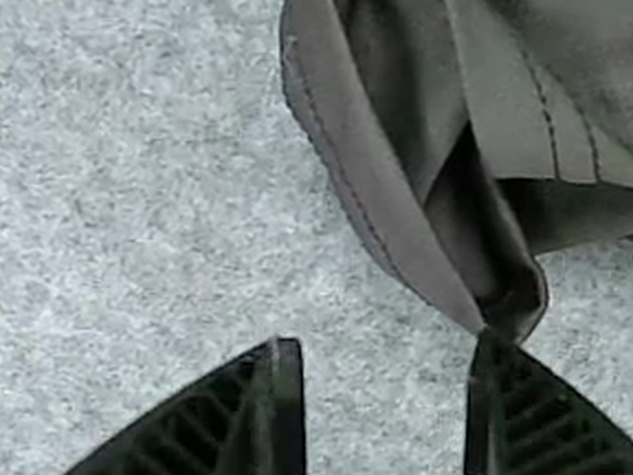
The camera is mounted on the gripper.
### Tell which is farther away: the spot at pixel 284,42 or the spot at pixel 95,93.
The spot at pixel 95,93

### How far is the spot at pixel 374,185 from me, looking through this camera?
About 16.0 cm

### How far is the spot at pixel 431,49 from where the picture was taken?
About 16.3 cm

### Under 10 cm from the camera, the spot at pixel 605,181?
No

